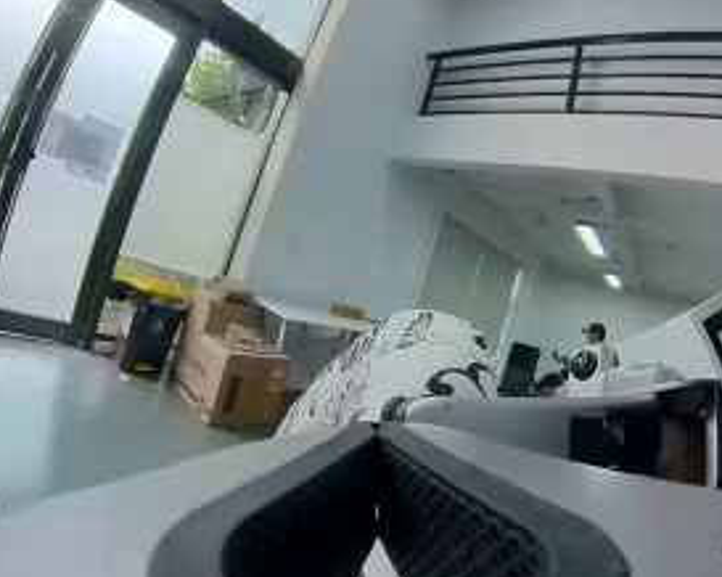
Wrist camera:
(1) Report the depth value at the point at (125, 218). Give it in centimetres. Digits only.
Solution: 246.7
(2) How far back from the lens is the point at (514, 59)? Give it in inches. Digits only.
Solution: 124.2
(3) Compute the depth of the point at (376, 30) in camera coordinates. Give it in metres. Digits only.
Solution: 3.220
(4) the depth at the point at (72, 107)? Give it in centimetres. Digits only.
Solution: 204.5
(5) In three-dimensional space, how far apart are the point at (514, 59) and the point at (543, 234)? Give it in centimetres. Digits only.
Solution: 292.8
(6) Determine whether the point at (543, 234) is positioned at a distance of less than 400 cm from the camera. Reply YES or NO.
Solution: NO
